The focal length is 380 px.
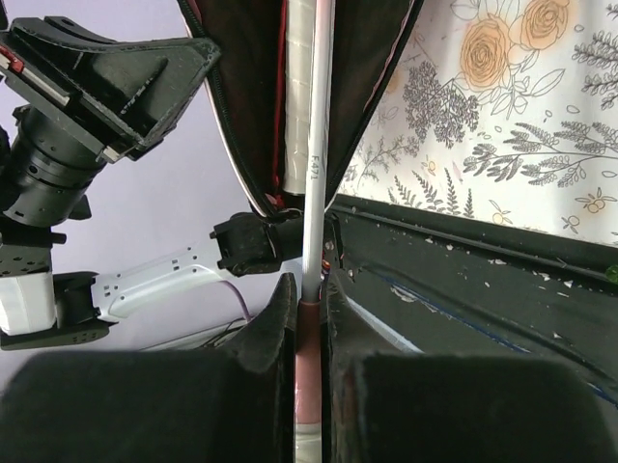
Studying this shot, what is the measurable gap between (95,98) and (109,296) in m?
0.36

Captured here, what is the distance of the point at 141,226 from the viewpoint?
0.80 metres

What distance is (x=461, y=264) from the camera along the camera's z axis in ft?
0.97

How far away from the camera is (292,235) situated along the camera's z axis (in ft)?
1.84

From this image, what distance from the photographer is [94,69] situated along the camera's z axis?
0.24 m

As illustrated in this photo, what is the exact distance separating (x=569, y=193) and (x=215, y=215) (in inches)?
29.23

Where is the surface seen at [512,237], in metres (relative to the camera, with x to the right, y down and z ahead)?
(0.130, 0.001, 0.245)

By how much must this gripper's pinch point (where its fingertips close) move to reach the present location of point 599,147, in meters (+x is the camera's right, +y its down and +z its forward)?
(0.140, -0.062, 0.032)

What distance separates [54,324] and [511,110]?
22.24 inches

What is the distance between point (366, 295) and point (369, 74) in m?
0.29

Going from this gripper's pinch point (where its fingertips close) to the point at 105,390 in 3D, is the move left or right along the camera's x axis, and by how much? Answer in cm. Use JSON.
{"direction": "left", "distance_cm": 1.6}

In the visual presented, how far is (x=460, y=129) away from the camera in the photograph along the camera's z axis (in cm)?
26.3

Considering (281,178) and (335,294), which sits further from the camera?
(281,178)

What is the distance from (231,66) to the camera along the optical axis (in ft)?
0.81

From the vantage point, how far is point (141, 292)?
1.696ft

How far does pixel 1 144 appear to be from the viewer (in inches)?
10.78

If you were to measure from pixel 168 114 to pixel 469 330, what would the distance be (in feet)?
0.91

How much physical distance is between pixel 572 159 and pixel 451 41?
0.12 m

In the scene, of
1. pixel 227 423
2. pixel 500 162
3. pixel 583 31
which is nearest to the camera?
pixel 227 423

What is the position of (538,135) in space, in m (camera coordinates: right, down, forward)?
(0.126, -0.056, 0.209)

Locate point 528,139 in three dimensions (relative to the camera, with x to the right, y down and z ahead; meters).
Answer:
(0.124, -0.055, 0.215)

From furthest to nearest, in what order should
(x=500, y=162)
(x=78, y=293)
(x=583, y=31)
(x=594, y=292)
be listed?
1. (x=78, y=293)
2. (x=500, y=162)
3. (x=594, y=292)
4. (x=583, y=31)

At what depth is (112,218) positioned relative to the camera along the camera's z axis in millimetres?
771

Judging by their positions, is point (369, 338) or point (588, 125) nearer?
point (369, 338)

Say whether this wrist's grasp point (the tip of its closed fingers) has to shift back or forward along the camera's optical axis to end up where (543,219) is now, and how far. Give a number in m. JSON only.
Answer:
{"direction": "forward", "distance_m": 0.070}

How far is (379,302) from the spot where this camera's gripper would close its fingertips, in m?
0.31

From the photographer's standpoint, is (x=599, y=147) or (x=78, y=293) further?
(x=78, y=293)
